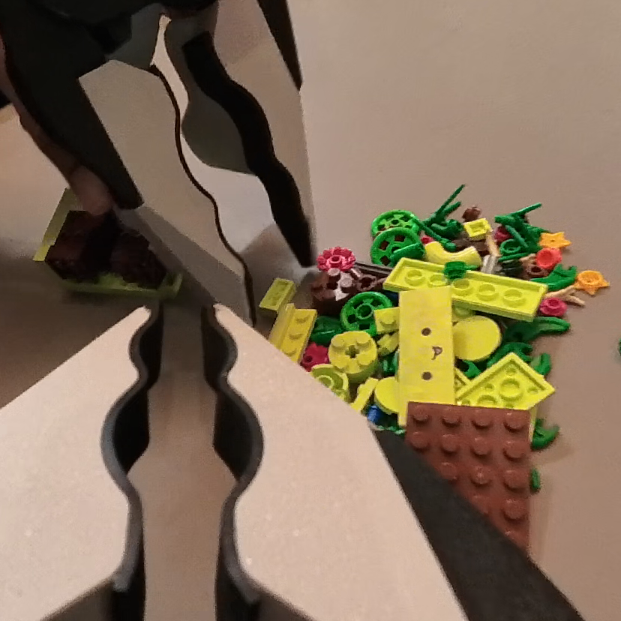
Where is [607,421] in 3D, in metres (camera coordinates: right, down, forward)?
(0.082, 0.034, 0.196)

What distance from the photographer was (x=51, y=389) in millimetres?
94

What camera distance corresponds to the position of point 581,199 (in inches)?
10.24

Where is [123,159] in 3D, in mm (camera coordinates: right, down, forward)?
(-60, -46, 184)

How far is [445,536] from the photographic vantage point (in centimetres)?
8.0

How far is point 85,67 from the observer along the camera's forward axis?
17.4 centimetres

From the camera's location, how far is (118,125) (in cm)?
18.2

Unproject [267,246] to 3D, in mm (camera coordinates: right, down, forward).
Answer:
(-23, -27, 270)

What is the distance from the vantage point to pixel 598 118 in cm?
29.0

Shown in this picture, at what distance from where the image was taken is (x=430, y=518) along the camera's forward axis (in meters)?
0.08

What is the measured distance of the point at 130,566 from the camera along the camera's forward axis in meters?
0.07

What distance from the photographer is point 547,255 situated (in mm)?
236
